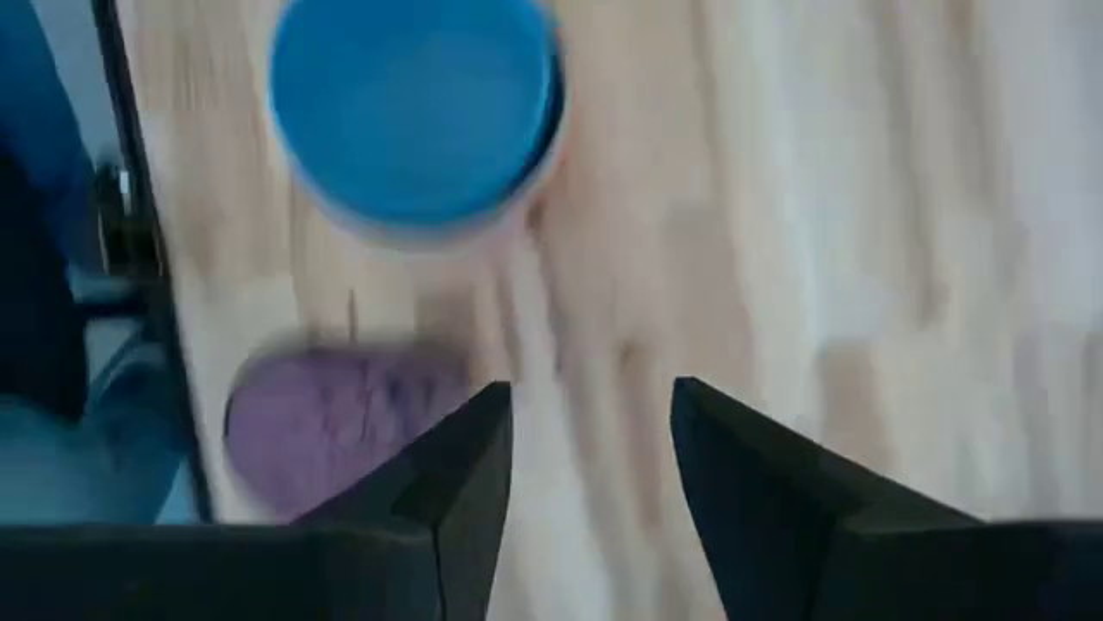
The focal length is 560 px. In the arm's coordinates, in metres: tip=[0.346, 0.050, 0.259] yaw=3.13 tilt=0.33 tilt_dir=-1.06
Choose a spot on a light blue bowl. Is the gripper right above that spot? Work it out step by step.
Light blue bowl: pixel (411, 78)
Going straight down, the gripper lands at: (634, 309)
Error right in the picture ≈ -0.112 m
Error up in the picture ≈ 0.124 m
Picture right, in the arm's axes = (cos(yaw), sin(yaw)) = (cos(3.13), sin(3.13)) = (-1.000, 0.012)
Picture up, in the arm's axes = (-sin(yaw), cos(yaw)) = (-0.012, -1.000)
Move = error right × picture right + error up × picture up = -0.112 × (-1.000, 0.012) + 0.124 × (-0.012, -1.000) = (0.111, -0.125) m
New position = tip + move = (0.346, 0.050) + (0.111, -0.125) = (0.457, -0.075) m
Length of the move = √(0.111² + (-0.125)²) = 0.167 m
Lined up (within 0.02 m)? 0.167 ≥ 0.02, so no
